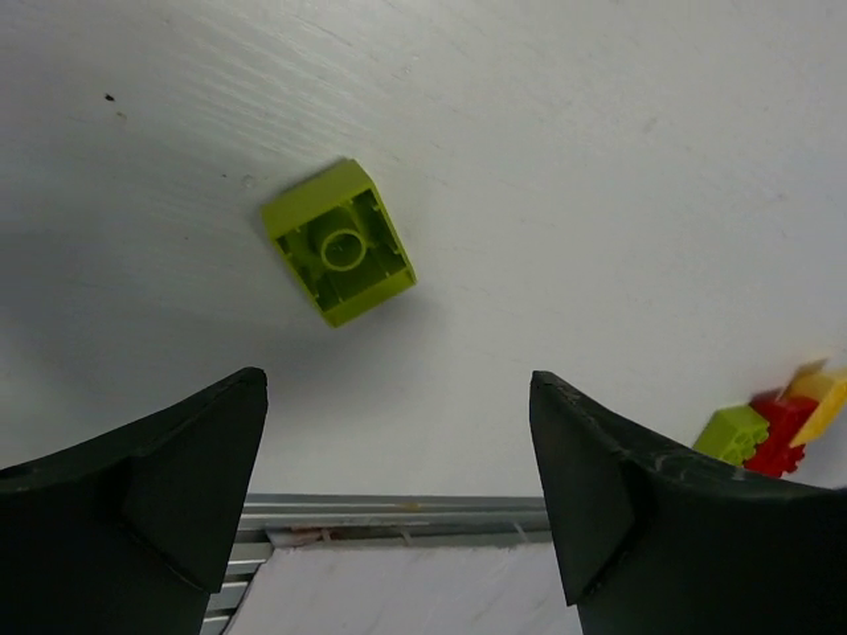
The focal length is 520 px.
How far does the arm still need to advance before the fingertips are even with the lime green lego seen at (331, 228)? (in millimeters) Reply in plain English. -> The fingertips would draw level with the lime green lego seen at (331, 228) after a forward move of 29 mm.
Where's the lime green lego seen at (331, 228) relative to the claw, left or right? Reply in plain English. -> Compared with the jaws, the lime green lego seen at (331, 228) is off to the left.
